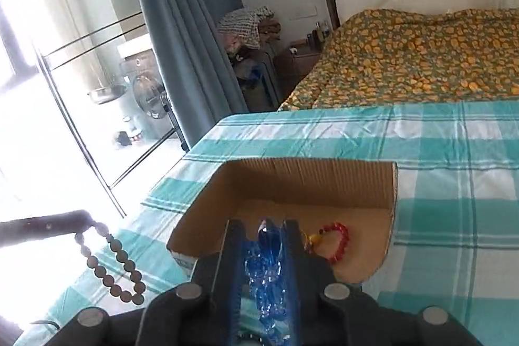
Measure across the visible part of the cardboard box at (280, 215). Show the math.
Real span ≈ 30.7 cm
Edge pixels: (188, 208), (392, 224)
Apparent span = √((392 - 188)² + (224 - 208)²) = 205 px
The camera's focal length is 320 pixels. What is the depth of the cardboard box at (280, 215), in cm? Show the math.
Distance = focal length · real span / apparent span = 320 · 30.7 / 205 = 47.9 cm
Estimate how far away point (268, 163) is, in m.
0.513
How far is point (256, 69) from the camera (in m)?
2.410
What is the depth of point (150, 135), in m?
2.914
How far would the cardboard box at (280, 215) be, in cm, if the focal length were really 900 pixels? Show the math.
Distance = focal length · real span / apparent span = 900 · 30.7 / 205 = 134.8 cm
